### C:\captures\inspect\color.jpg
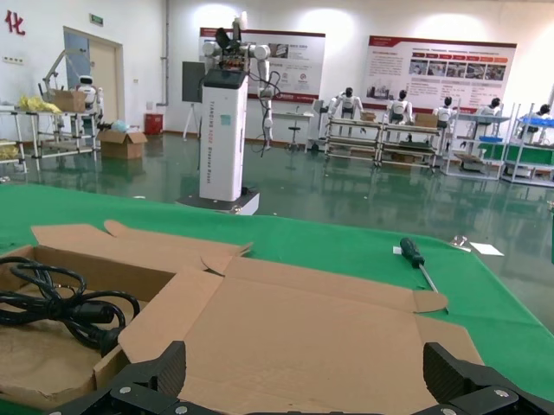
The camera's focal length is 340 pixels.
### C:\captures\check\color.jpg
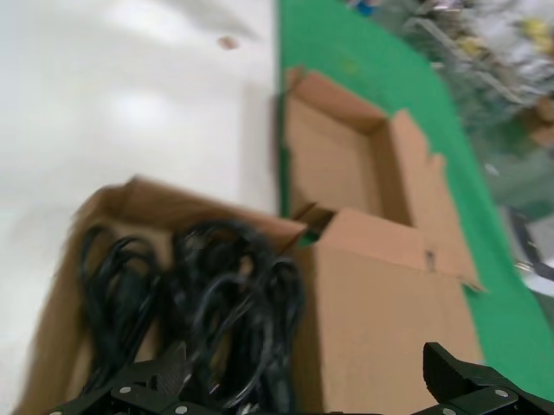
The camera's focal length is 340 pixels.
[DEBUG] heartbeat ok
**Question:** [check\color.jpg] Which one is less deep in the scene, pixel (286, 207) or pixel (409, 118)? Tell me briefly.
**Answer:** Pixel (286, 207) is nearer the lens.

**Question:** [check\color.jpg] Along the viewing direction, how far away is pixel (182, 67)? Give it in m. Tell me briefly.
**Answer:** Somewhere near 0.45 m.

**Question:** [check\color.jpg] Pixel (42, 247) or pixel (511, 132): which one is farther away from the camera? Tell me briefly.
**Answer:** My answer is pixel (511, 132).

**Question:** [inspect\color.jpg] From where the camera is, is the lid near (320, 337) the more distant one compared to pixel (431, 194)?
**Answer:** nope

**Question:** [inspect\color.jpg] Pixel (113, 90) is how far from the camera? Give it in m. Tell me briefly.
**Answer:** Roughly 5.84 m from the viewpoint.

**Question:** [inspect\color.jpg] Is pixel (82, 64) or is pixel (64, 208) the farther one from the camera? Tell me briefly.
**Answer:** Pixel (82, 64) is the more distant one.

